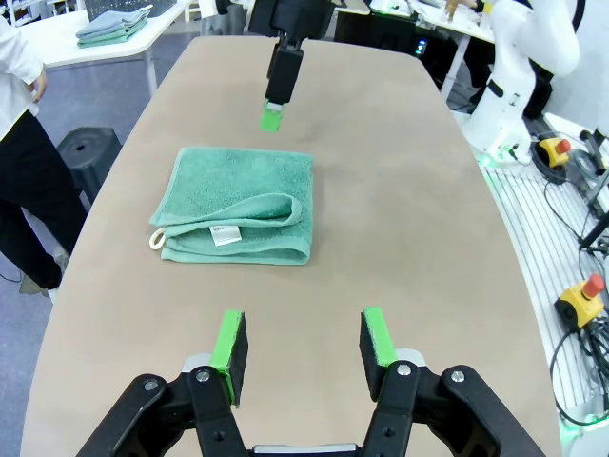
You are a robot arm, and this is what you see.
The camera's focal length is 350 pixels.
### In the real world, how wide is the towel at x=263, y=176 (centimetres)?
19.2

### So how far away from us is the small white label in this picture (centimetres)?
39.9

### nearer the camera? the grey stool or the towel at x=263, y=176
towel

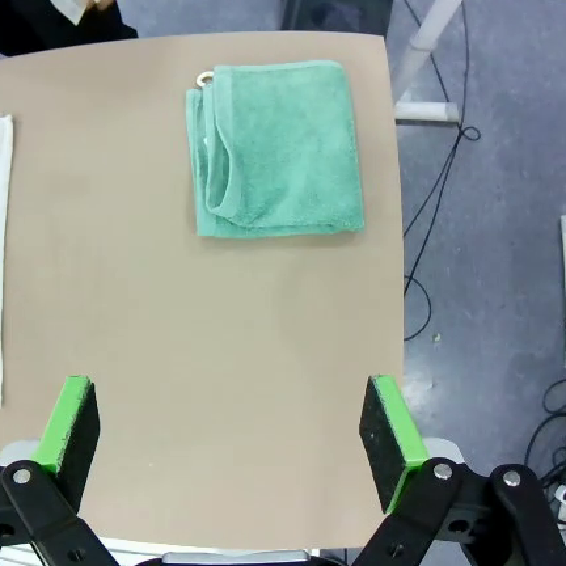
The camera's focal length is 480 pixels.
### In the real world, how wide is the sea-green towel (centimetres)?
17.5

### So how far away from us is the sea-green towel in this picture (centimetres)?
47.7

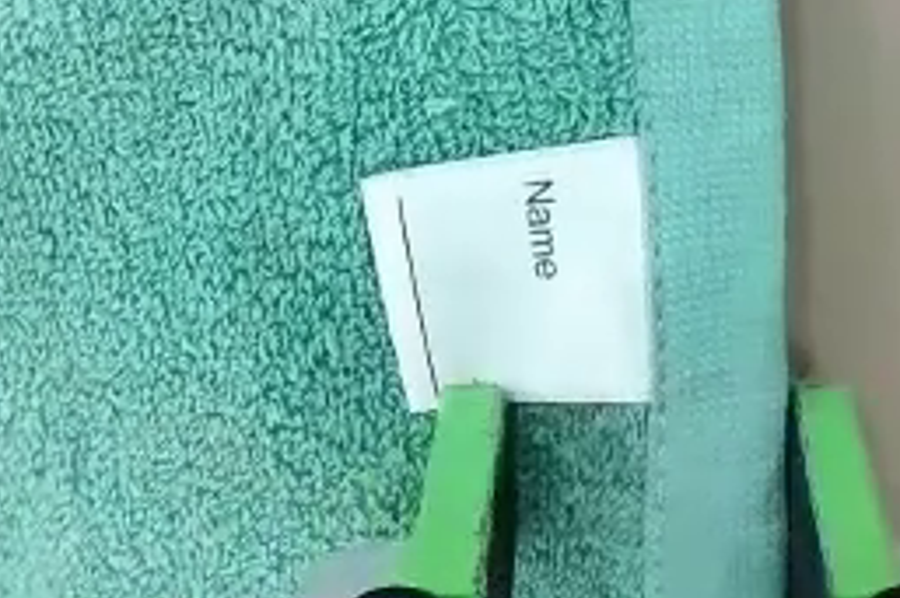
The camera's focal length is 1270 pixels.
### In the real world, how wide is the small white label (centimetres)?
3.1

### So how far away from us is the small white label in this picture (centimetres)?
14.4

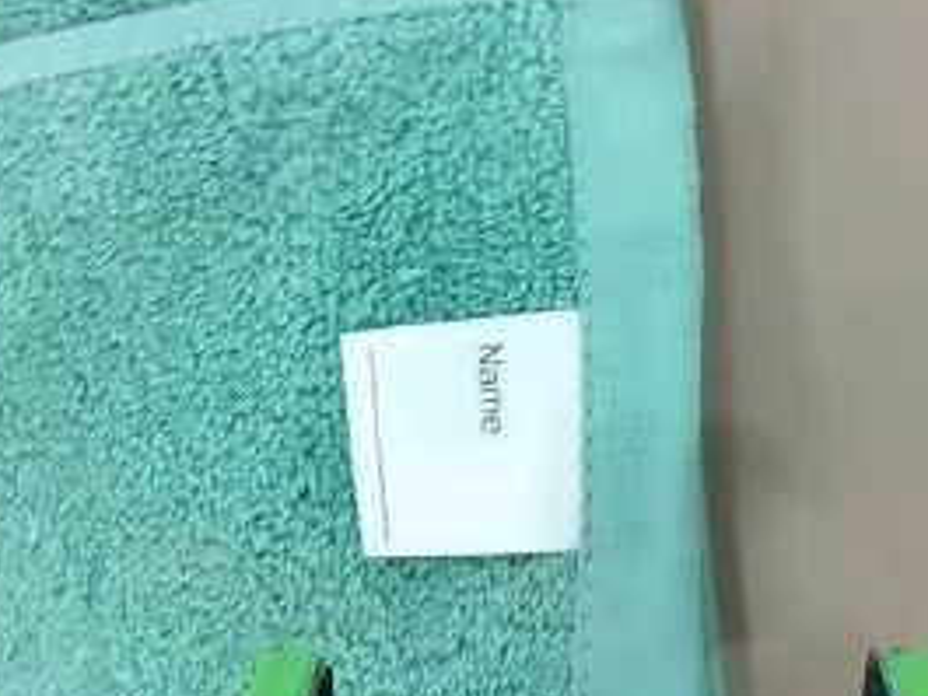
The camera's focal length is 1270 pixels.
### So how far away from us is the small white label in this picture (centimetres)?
17.7

